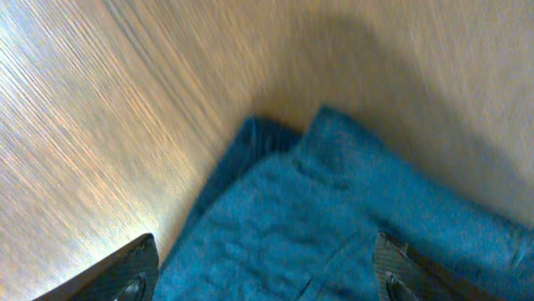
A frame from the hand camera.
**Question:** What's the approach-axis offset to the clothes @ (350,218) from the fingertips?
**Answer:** 10.5 cm along the approach axis.

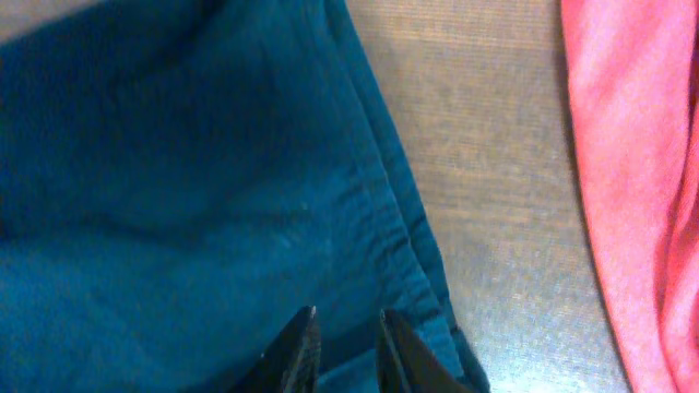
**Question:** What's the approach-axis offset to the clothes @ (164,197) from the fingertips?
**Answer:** 12.5 cm along the approach axis.

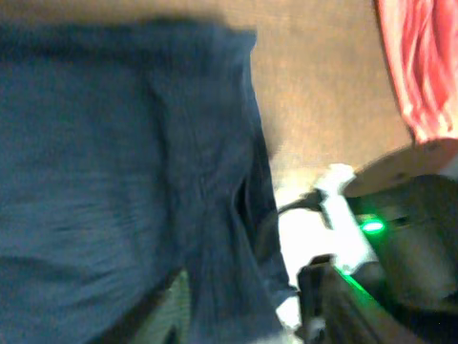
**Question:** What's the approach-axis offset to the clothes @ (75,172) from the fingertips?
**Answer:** 13.0 cm along the approach axis.

